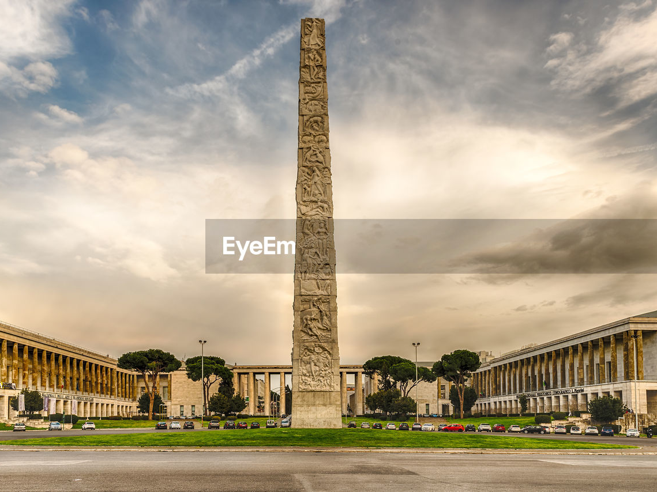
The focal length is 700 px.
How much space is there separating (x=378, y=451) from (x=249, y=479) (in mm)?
15608

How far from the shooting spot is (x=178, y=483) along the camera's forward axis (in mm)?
18167

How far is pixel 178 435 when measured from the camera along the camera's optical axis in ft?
141

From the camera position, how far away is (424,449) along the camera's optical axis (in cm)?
3512

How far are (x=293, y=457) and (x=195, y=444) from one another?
381 inches

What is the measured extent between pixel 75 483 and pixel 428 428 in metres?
61.8

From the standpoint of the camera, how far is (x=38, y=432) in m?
68.1

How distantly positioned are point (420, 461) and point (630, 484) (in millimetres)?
9521

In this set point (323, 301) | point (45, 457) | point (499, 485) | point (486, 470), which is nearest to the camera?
point (499, 485)

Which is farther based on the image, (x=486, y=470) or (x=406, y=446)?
(x=406, y=446)

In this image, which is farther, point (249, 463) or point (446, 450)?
point (446, 450)

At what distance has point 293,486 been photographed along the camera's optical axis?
58.0ft

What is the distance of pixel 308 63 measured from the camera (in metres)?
48.7

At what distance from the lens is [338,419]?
4568cm

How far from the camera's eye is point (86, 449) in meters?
34.1

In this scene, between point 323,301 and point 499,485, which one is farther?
point 323,301

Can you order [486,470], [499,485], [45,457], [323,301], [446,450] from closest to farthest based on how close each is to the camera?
1. [499,485]
2. [486,470]
3. [45,457]
4. [446,450]
5. [323,301]

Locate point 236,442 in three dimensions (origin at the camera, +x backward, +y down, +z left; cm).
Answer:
(-3698, 1048, 491)

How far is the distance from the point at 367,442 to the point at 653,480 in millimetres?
18224

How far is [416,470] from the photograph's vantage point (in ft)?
75.2

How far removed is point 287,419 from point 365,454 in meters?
44.3

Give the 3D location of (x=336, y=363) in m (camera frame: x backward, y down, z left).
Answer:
(-45.83, 7.75, -0.53)

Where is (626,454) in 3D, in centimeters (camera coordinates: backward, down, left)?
(-3600, 1072, -1528)
